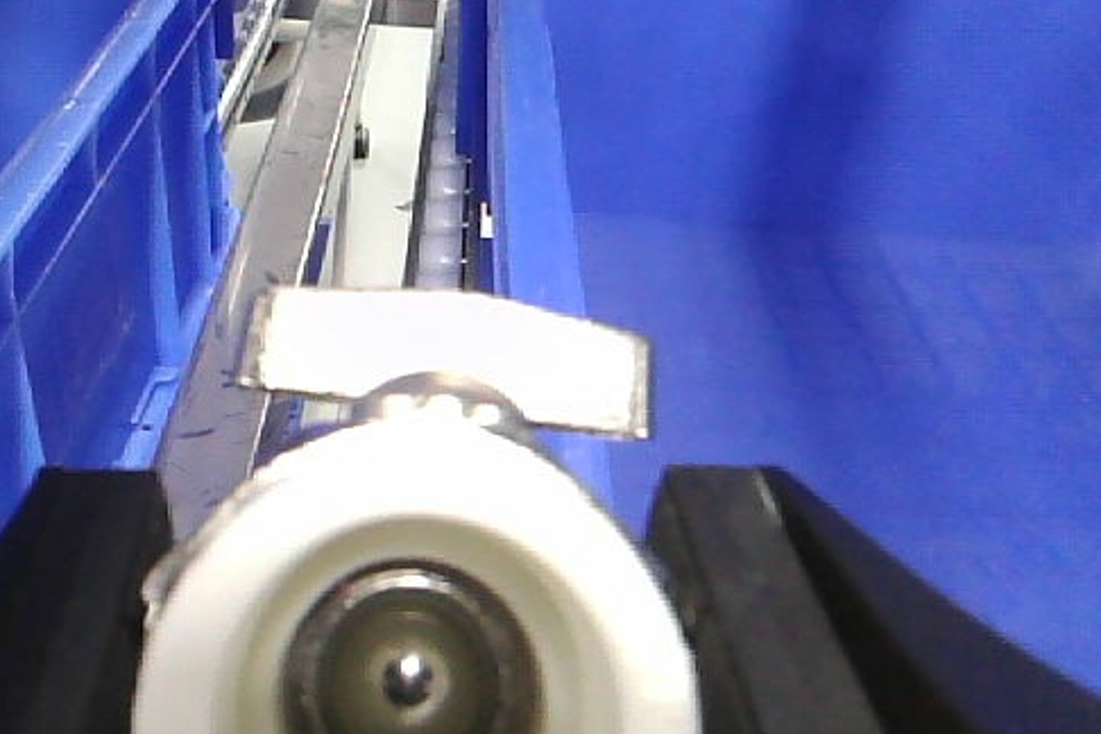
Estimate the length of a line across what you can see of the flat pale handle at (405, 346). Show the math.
Real size: about 4.6 cm
Endpoints: (251, 326), (648, 379)
Apparent size = sqrt((648 - 251)^2 + (379 - 326)^2) = 401 px
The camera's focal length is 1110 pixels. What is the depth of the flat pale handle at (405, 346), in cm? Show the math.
Depth = focal length * real size / apparent size = 1110 * 4.6 / 401 = 12.7 cm
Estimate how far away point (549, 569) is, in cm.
8.9
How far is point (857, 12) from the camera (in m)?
0.52
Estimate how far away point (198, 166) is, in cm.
49.3
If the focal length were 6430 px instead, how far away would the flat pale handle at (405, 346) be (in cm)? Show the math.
Depth = focal length * real size / apparent size = 6430 * 4.6 / 401 = 73.8 cm
